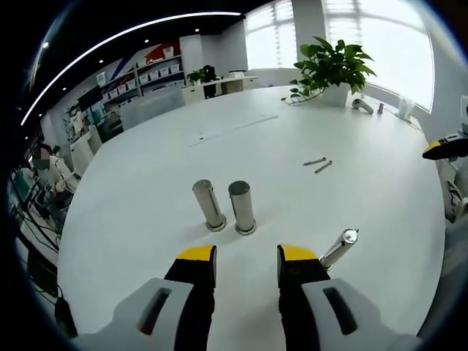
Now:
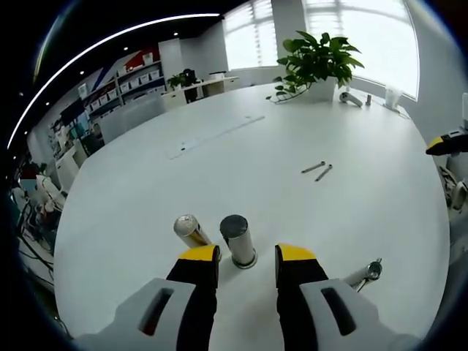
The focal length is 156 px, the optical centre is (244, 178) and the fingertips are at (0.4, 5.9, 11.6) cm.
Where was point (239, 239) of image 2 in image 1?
[241, 198]
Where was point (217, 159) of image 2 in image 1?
[231, 149]
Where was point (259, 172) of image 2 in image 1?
[267, 162]
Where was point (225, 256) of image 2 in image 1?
[230, 223]
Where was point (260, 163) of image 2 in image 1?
[269, 155]
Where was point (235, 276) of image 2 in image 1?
[235, 240]
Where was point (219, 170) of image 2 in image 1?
[231, 158]
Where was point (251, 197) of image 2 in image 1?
[257, 180]
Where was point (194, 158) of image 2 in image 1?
[209, 148]
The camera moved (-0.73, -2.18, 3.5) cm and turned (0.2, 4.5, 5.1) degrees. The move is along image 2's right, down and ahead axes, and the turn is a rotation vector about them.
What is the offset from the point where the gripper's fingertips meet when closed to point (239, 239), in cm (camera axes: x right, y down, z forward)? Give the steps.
Same point in image 1: (241, 198)
Lens distortion: small
With the camera's turn undone = (241, 198) rotated by (-0.2, -4.5, -5.1) degrees = (231, 199)
Shift in y = 199 − 239 = -40 px
Pixels from centre = 199 − 178 = 21 px
Depth = (focal length × move down − pixels from centre × move ahead) / shift = (156 × (-2.18) − 21 × 3.5) / (-40) = (-340.08 − 73.5) / (-40) = -413.58 / (-40) = 10.3 cm
Right of the camera ≈ -0.4 cm
Down from the camera ≈ 4.2 cm
From the fingertips = (right, down, depth) − fingertips = (-0.4, 4.2, 10.3) − (0.4, 5.9, 11.6) = (-0.8, -1.7, -1.3) cm
Is that point where the fingertips would close? maybe
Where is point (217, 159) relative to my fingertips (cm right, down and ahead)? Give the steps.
Same point in image 1: (231, 149)
Lens distortion: small
With the camera's turn undone = (231, 149) rotated by (-0.2, -4.5, -5.1) degrees = (216, 151)
Shift in y = 151 − 159 = -8 px, too small to triangulate
Depth by eye ≈ 28.6 cm
Right of the camera = (x − centre x) × depth / focal length = (217 − 244) × 28.6 / 156 = -5.0 cm
Down from the camera = (y − centre y) × depth / focal length = (159 − 178) × 28.6 / 156 = -3.5 cm
From the fingertips = (right, down, depth) − fingertips = (-5.0, -3.5, 28.6) − (0.4, 5.9, 11.6) = (-5.4, -9.4, 17.0) cm
Is that point where the fingertips would close? no
